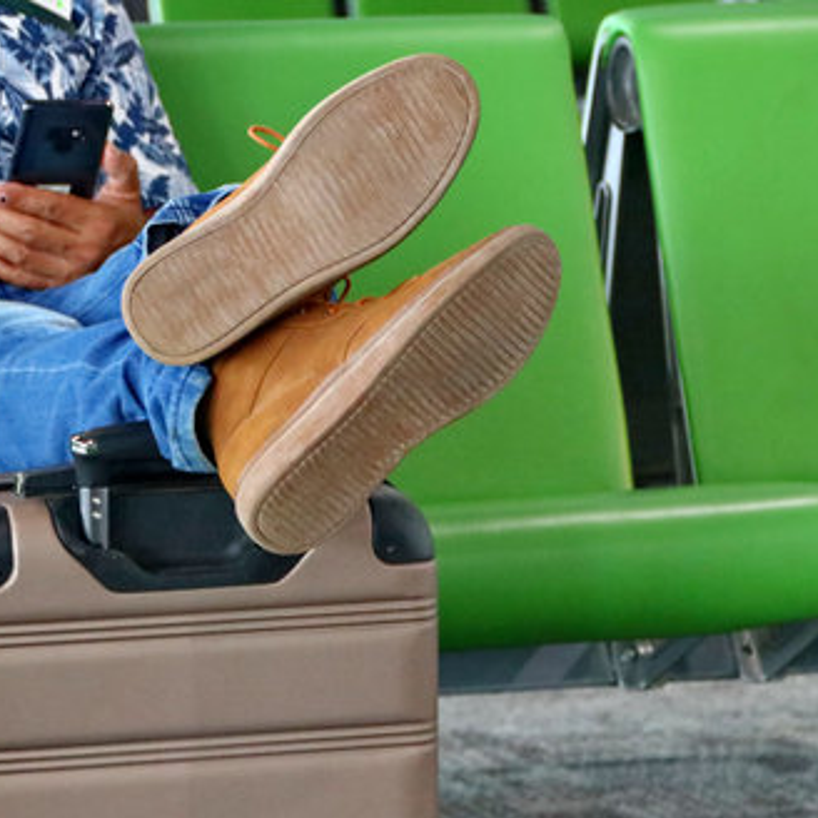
Prompt: How long is the tan leather boot at x=370, y=385?
Response: About 29 cm, I think.

Prompt: how wide would u say the tan leather boot at x=370, y=385 is
Response: Close to 13 cm.

